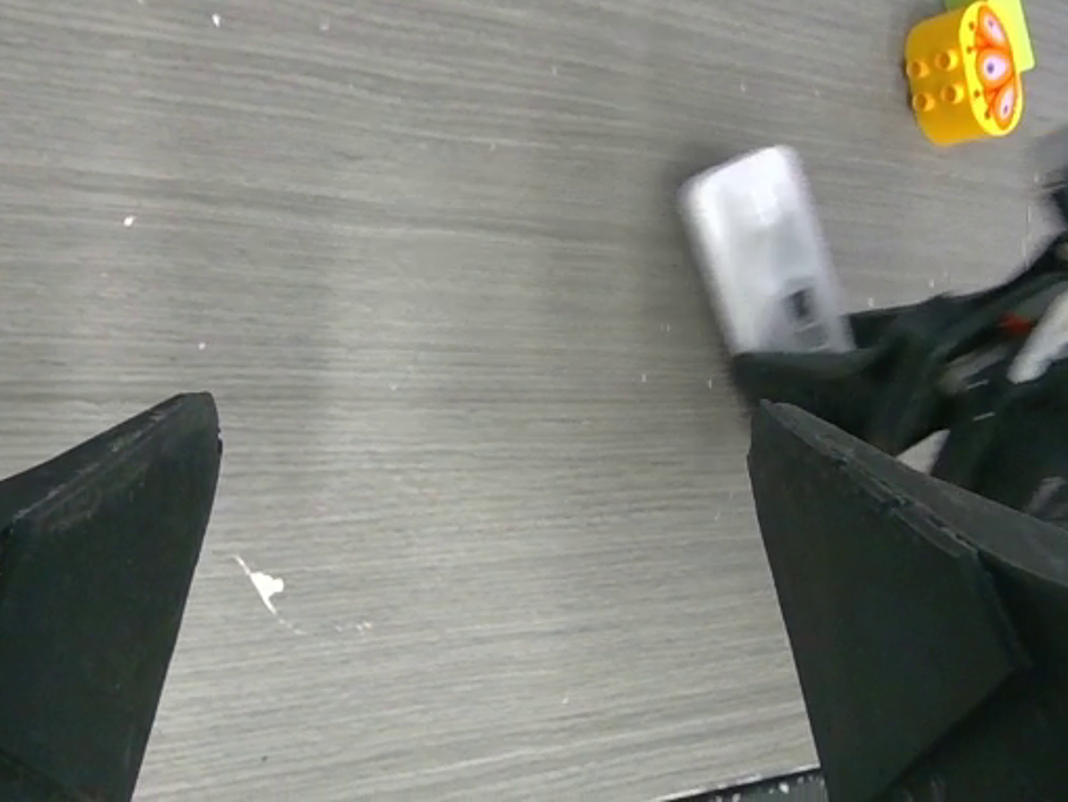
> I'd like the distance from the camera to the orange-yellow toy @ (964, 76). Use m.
0.422 meters
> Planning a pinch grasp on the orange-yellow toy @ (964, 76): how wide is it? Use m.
0.048 meters
